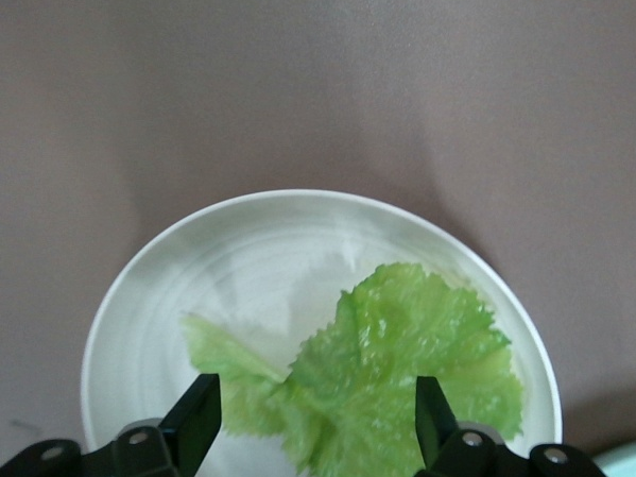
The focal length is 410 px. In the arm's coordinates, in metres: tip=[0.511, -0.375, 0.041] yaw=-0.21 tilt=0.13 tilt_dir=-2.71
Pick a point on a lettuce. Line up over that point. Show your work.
Lettuce: pixel (341, 410)
Where the gripper would land: (327, 374)
Error right in the picture ~ 0.007 m
Error up in the picture ~ -0.016 m
Picture right, in the arm's axes = (cos(yaw), sin(yaw)) = (cos(-0.21), sin(-0.21)) = (0.978, -0.208)
Picture up, in the arm's axes = (-sin(yaw), cos(yaw)) = (0.208, 0.978)
Move = error right * picture right + error up * picture up = 0.007 * (0.978, -0.208) + (-0.016) * (0.208, 0.978) = (0.004, -0.017) m
New position = tip + move = (0.511, -0.375) + (0.004, -0.017) = (0.515, -0.392) m
Distance to move = sqrt(0.004**2 + (-0.017)**2) = 0.017 m
Lined up to begin with (within 0.02 m)? 0.017 < 0.02, so yes
